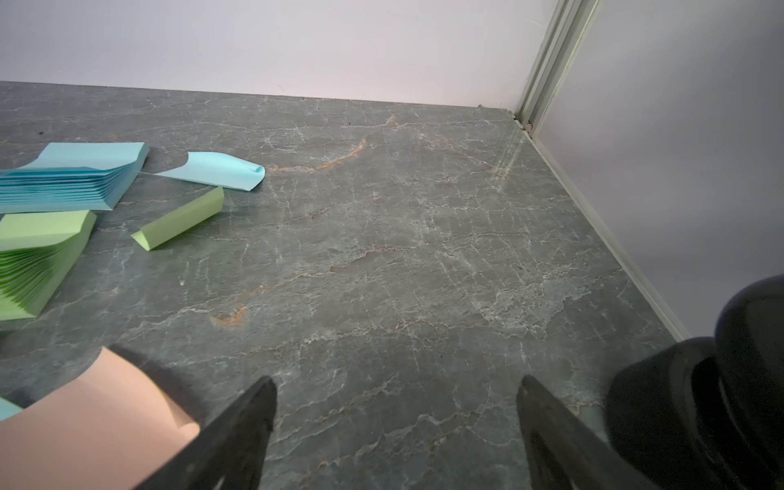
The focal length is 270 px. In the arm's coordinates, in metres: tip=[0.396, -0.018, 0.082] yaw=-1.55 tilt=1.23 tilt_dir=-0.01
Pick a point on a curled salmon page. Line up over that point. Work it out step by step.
Curled salmon page: pixel (96, 415)
Spot straight below the gripper: (386, 437)
Gap right in the image ≈ -0.146 m
Gap up in the image ≈ 0.005 m
Image right, in the arm's axes = (cos(yaw), sin(yaw)) = (cos(-1.55), sin(-1.55)) = (0.021, -1.000)
Image up, in the arm's axes = (-sin(yaw), cos(yaw)) = (1.000, 0.021)
Move = gap right × image right + gap up × image up = -0.146 × (0.021, -1.000) + 0.005 × (1.000, 0.021) = (0.002, 0.146) m
Goal = tip + move = (0.396, -0.018) + (0.002, 0.146) = (0.398, 0.128) m
Distance to move = √(0.002² + 0.146²) = 0.146 m
Lined up to begin with (within 0.02 m)? 0.146 ≥ 0.02, so no
